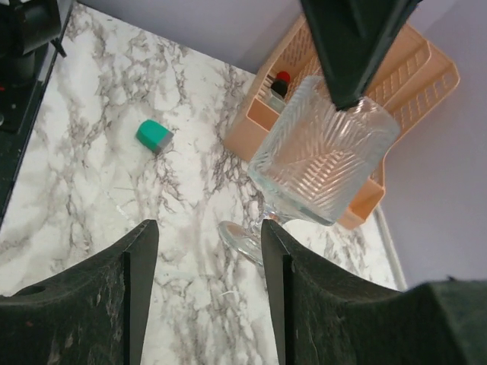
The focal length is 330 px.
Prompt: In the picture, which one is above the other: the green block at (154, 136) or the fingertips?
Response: the green block at (154, 136)

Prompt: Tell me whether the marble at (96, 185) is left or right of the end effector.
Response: left

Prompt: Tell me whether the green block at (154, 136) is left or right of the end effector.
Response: left

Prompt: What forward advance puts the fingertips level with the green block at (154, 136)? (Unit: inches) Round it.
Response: 13 in

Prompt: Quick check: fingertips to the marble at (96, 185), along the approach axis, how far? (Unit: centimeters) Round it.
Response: 22 cm

